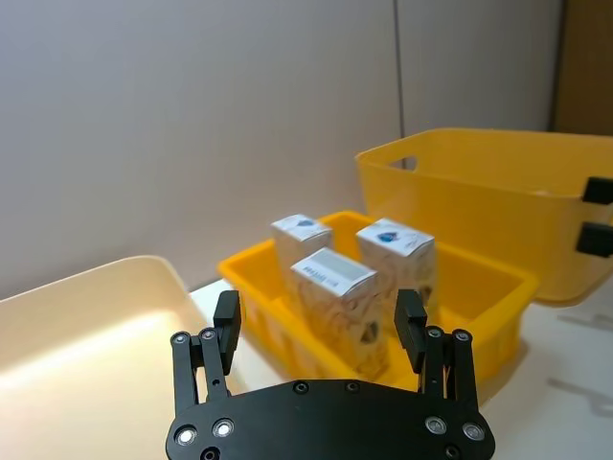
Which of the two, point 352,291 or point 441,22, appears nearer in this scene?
point 352,291

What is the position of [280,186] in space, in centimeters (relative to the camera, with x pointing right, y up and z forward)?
(-3.5, 6.2, 51.8)

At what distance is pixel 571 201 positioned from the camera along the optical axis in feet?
0.991

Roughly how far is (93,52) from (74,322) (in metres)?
0.276

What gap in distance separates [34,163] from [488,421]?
449mm

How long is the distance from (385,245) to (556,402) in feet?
0.547

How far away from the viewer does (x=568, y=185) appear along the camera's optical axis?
0.480 metres

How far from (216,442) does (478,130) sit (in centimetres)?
56.5

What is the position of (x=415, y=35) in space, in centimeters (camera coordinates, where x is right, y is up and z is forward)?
(16.8, 30.0, 57.4)

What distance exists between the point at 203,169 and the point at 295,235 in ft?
0.567

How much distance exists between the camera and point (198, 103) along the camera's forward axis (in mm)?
425

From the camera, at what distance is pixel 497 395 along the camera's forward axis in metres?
0.285

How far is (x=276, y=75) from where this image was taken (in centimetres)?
46.8

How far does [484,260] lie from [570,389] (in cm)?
11.3

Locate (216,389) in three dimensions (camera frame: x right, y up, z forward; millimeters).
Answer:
(-34, -60, 144)

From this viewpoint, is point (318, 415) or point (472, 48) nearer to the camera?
point (318, 415)

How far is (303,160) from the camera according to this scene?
1.724 feet

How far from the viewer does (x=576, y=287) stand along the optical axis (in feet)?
1.160

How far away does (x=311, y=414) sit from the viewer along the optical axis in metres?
0.127

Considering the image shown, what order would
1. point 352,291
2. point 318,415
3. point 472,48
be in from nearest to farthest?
point 318,415, point 352,291, point 472,48

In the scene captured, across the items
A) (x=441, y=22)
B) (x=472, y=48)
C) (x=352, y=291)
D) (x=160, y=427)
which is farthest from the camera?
(x=472, y=48)

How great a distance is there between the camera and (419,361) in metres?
0.158

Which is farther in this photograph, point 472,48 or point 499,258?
point 472,48
